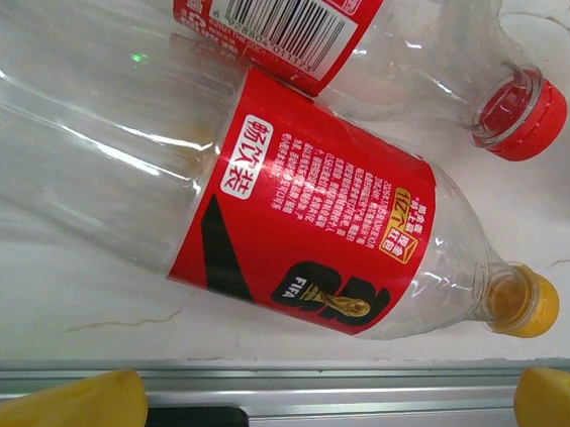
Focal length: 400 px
1. Suppose the yellow cap near <530, 303> and a cup placed at the exact middle of the image trade positions. Which way does the cup travel, left or right?
right
2. For a loop over y counting up from 0 in top-left-origin pixel coordinates, which is reached first, the yellow cap near <530, 303> or the red cap near <534, 123>?
the red cap
